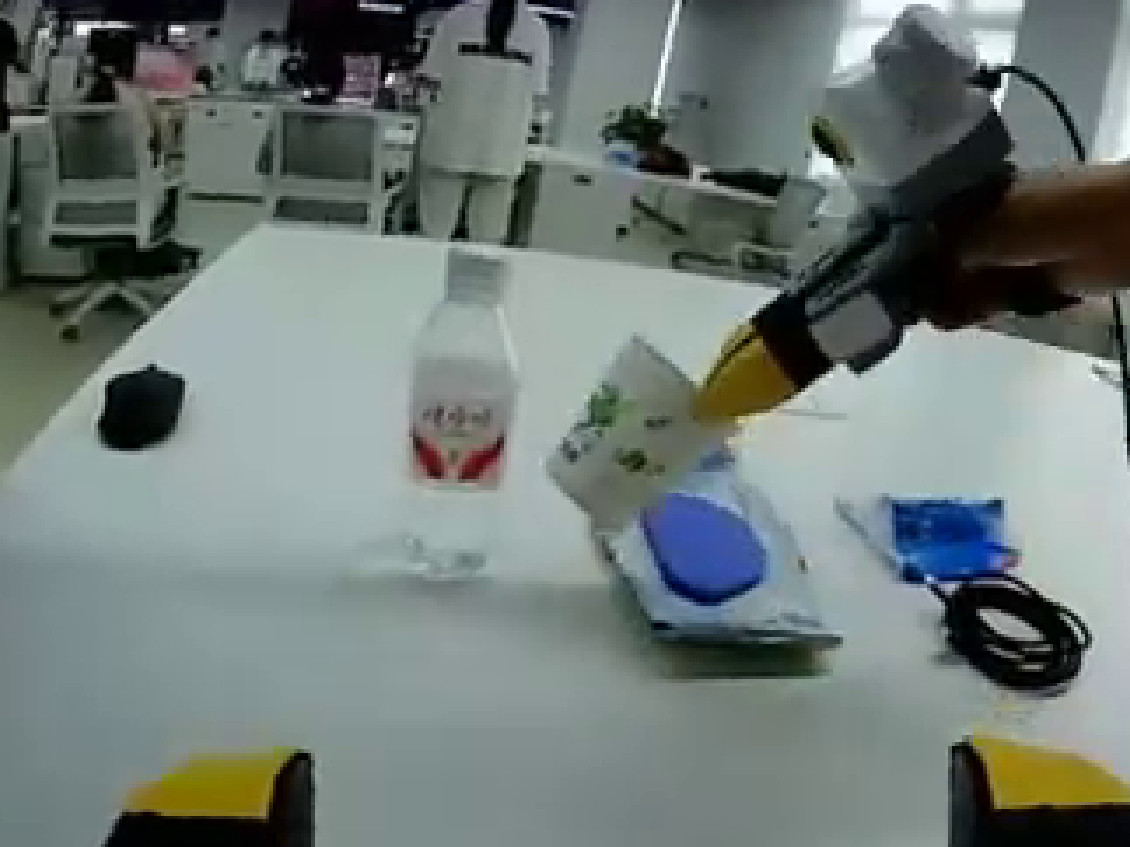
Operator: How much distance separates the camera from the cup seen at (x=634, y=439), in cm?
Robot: 34
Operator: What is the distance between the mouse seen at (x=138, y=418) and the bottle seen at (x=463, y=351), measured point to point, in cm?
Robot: 28
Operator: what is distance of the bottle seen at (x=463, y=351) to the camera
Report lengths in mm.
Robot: 340
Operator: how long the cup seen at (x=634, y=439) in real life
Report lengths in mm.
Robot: 83
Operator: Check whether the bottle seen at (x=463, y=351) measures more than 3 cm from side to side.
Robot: yep
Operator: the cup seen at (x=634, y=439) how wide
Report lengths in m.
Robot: 0.06
